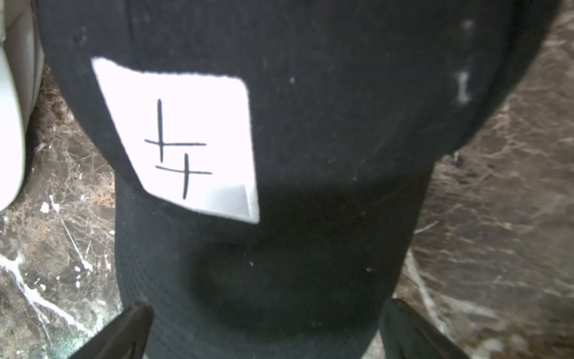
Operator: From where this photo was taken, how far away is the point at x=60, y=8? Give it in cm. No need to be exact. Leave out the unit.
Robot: 6
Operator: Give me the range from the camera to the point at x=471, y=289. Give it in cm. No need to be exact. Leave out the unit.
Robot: 11
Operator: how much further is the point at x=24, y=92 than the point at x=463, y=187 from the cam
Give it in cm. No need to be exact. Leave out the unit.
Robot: 4
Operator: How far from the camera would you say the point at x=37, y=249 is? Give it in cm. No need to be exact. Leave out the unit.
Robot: 17
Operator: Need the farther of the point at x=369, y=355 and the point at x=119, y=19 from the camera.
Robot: point at x=369, y=355
